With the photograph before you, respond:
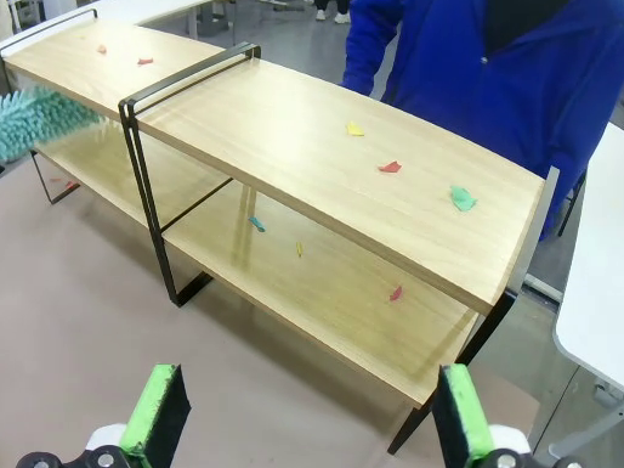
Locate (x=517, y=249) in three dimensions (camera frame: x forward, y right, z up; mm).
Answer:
(343, 173, -11)

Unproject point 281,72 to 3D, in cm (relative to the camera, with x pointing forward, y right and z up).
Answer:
(52.3, -3.7, 20.1)

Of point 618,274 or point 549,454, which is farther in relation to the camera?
point 549,454

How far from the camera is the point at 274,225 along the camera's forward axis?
59.5 centimetres

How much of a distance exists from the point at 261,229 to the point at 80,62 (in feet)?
1.193

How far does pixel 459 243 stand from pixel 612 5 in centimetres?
45.9

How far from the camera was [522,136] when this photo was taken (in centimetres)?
62.3

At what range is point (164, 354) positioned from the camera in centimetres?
61.4

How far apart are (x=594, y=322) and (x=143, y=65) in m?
0.890

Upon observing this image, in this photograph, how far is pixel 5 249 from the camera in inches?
28.50

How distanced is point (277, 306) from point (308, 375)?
0.553 feet

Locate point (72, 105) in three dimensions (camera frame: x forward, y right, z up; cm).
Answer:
(64.2, -39.8, 22.2)

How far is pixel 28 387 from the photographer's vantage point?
1.778 ft

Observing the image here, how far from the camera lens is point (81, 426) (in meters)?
0.516

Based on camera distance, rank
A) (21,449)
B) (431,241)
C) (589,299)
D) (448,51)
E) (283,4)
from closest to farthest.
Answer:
(431,241), (21,449), (448,51), (589,299), (283,4)

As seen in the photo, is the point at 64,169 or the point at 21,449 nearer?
the point at 21,449

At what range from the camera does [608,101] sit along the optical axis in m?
0.530

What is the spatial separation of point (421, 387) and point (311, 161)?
0.849ft

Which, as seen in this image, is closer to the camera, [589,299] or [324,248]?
[324,248]

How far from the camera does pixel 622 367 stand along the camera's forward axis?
0.652 m

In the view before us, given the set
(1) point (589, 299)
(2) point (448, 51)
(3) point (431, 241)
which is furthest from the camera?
(1) point (589, 299)

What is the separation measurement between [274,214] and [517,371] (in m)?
1.377

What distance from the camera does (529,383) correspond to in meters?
1.497
